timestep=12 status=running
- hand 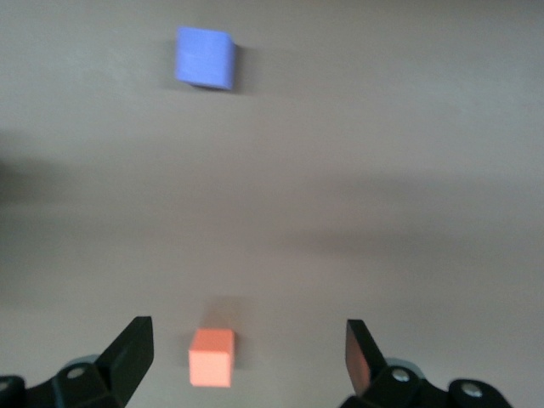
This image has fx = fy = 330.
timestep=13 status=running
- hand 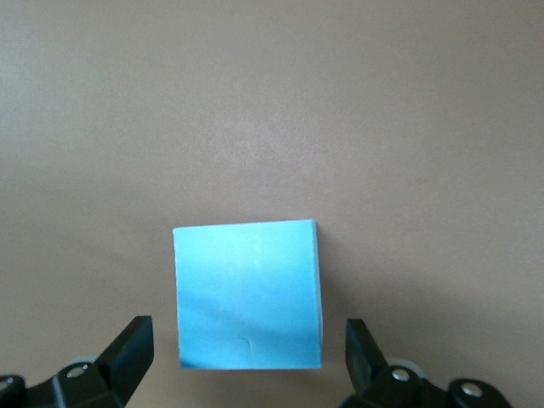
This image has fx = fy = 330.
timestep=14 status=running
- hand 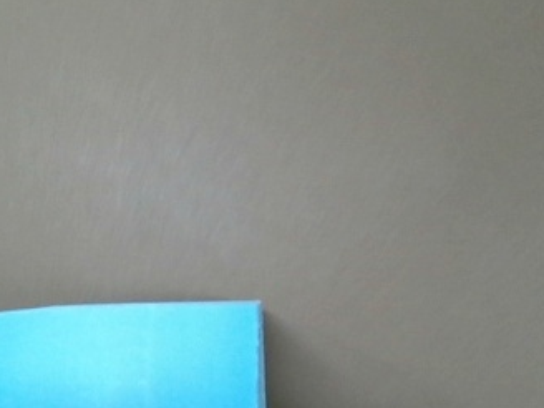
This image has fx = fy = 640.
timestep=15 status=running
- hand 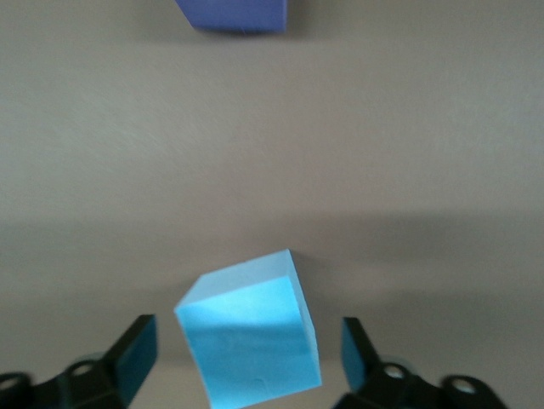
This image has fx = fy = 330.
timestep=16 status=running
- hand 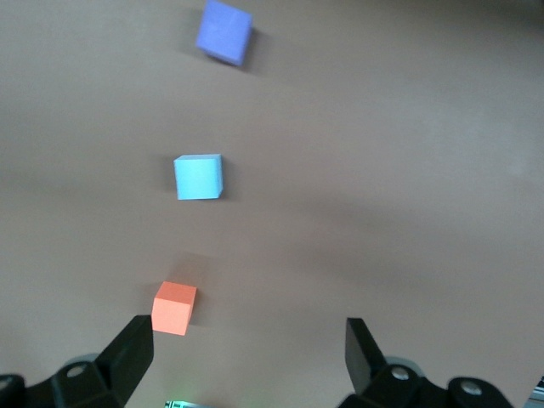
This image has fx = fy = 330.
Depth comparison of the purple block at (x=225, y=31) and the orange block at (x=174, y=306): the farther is the orange block.
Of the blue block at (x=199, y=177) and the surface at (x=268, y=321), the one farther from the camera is the surface at (x=268, y=321).
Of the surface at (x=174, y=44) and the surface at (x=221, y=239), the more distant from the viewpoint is the surface at (x=221, y=239).
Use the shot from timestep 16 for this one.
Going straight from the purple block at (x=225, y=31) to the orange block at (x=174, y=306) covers 43 centimeters.
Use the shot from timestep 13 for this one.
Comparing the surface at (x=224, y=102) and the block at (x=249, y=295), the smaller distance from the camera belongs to the block at (x=249, y=295).
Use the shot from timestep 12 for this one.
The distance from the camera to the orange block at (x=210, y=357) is 51 centimeters.
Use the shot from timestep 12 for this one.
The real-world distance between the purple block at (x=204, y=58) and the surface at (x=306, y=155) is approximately 19 centimeters.
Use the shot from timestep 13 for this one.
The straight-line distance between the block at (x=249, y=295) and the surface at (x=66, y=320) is 15 centimeters.
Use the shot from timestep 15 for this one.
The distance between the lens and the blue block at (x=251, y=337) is 16 centimeters.
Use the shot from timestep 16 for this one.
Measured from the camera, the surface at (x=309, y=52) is 50 centimeters away.
